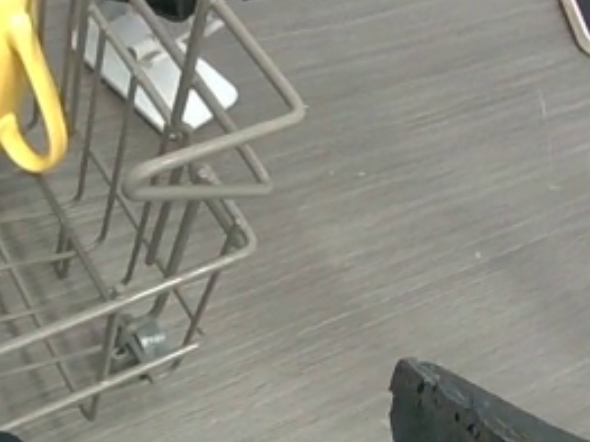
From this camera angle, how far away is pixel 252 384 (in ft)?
1.59

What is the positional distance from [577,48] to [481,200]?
20.3cm

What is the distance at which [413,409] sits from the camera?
0.14 metres

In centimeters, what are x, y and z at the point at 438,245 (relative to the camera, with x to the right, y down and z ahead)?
(9.0, 1.7, 58.6)

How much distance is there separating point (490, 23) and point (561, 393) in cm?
31.9

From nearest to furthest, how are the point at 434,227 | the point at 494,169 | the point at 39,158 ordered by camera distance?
the point at 39,158 < the point at 434,227 < the point at 494,169

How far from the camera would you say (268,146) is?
0.59m

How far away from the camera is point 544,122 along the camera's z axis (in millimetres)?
685

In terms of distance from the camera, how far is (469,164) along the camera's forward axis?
637 mm

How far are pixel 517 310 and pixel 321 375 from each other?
5.69 inches

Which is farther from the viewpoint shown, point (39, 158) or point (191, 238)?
point (191, 238)

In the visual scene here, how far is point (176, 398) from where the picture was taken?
46.7 centimetres

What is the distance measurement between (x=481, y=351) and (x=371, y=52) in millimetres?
244

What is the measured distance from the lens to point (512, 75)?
70.6cm

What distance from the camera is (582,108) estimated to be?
0.71m

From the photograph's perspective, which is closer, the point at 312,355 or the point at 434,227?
the point at 312,355

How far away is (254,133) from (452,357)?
1.041 ft

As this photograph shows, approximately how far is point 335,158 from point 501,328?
0.15m

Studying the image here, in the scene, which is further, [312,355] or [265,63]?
[312,355]

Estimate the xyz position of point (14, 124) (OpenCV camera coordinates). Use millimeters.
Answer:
(-148, -51, 455)

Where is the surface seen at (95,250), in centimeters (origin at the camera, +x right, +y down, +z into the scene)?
(-11.6, 1.7, 50.4)

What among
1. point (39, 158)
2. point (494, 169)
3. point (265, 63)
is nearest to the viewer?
point (265, 63)

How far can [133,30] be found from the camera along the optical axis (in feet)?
1.98
